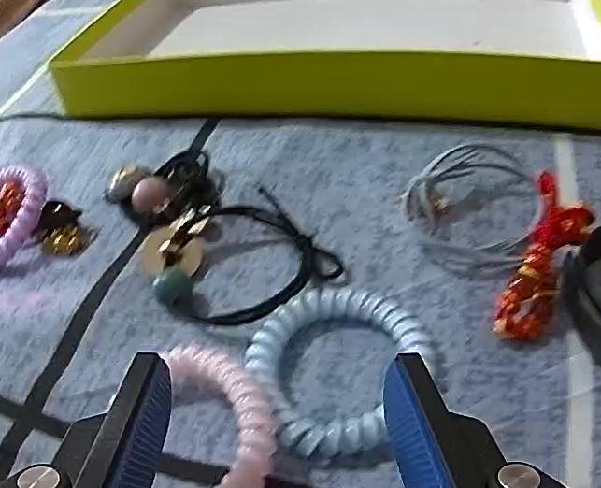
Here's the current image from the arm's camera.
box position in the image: x=342, y=84
